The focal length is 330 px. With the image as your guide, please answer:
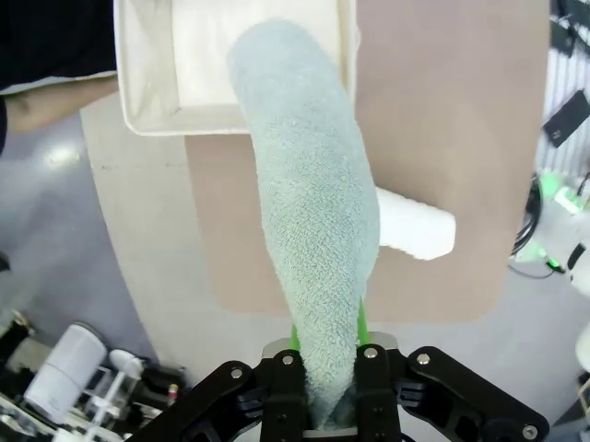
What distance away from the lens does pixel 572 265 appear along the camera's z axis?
19.09 inches

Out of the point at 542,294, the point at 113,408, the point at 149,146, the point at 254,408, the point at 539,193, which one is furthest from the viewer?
the point at 113,408

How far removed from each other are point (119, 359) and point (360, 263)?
9.766 ft

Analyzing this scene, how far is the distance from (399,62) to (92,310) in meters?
2.695

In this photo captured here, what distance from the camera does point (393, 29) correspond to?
1.320 ft

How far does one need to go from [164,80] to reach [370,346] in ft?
1.521

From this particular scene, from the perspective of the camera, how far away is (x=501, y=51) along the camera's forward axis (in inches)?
15.17

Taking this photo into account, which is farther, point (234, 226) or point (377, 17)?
point (234, 226)

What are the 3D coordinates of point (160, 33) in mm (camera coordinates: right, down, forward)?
(-189, -271, 394)

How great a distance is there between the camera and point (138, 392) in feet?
7.513

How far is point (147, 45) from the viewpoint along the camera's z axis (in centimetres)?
37.1

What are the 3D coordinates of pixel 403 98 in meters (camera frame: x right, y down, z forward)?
(0.161, -0.185, 0.451)

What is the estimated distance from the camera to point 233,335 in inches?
81.42

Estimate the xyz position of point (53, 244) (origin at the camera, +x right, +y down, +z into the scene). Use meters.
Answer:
(-1.747, 0.143, 1.981)

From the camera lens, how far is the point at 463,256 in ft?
1.854

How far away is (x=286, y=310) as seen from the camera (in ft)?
2.238

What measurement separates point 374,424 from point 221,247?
57.1 centimetres

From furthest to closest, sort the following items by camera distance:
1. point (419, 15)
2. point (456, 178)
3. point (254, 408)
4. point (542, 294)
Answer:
1. point (542, 294)
2. point (456, 178)
3. point (419, 15)
4. point (254, 408)

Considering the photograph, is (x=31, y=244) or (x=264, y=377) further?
(x=31, y=244)

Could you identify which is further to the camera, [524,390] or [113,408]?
[524,390]

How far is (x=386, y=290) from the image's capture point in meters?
0.625

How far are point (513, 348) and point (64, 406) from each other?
3.286 meters

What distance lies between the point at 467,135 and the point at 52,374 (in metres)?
2.809
